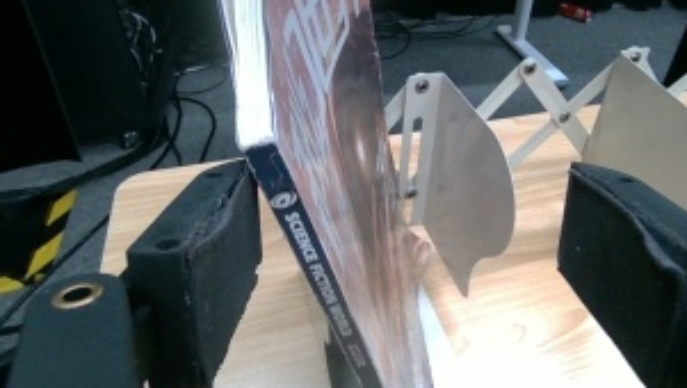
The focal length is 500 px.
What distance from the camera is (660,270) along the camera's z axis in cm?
6.8

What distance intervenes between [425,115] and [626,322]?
0.248 m

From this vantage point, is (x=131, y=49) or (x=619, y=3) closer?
(x=131, y=49)

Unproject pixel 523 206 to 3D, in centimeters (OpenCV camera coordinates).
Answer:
(15.8, 1.1, 42.8)

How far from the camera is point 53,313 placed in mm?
62

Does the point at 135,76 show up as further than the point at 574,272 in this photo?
Yes

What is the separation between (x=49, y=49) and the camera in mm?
1273

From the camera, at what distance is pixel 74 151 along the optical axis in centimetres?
126.5

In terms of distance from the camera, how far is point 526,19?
74.03 inches

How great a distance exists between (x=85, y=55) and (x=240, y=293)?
56.59 inches

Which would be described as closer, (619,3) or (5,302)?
(5,302)

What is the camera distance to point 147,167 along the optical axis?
56.29 inches

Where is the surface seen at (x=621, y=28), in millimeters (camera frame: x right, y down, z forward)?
(1229, -729, 2088)

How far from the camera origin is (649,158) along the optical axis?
31.1 cm

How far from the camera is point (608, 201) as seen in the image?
82 mm

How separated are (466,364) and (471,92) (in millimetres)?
1511

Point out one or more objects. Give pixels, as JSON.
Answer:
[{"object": "magazine", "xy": [332, 167]}]

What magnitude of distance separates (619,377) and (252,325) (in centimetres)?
24.4
